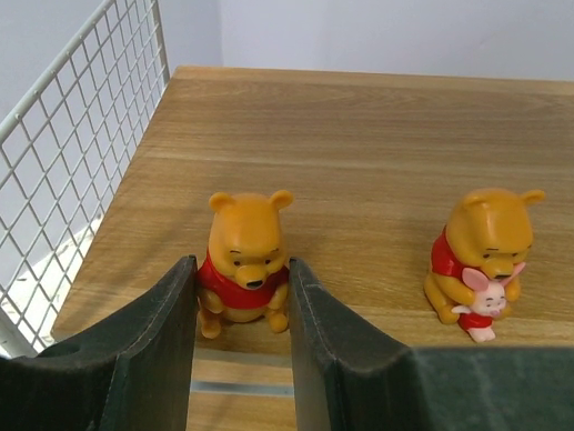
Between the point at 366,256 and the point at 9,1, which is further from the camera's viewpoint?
the point at 9,1

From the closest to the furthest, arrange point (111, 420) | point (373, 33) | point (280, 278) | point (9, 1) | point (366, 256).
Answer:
point (111, 420) < point (280, 278) < point (366, 256) < point (9, 1) < point (373, 33)

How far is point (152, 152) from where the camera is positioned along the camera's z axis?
215 mm

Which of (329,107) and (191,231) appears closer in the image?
(191,231)

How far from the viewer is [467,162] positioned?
21.5cm

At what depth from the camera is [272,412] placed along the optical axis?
1.180 feet

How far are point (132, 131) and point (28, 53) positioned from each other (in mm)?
229

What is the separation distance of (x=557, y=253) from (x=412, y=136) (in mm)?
87

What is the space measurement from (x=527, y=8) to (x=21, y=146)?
18.71 inches

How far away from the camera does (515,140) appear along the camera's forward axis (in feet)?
0.747

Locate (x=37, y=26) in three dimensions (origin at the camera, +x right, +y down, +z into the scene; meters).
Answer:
(-0.218, -0.165, 0.364)

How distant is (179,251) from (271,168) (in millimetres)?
63

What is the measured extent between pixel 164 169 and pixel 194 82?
0.080 m

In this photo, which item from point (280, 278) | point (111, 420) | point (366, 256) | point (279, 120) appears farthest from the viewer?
point (279, 120)

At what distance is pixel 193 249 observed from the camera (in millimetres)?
174

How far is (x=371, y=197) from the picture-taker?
0.197 meters

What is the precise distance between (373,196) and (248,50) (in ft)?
1.431

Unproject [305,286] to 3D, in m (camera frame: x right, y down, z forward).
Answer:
(0.005, 0.018, 0.114)

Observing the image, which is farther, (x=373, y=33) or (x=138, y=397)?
(x=373, y=33)

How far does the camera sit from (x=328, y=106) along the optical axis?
24.6 centimetres

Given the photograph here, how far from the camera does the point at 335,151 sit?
219 millimetres

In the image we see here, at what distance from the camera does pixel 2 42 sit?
0.346 metres

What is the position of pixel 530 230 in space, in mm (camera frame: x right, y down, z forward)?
(71, 4, 131)
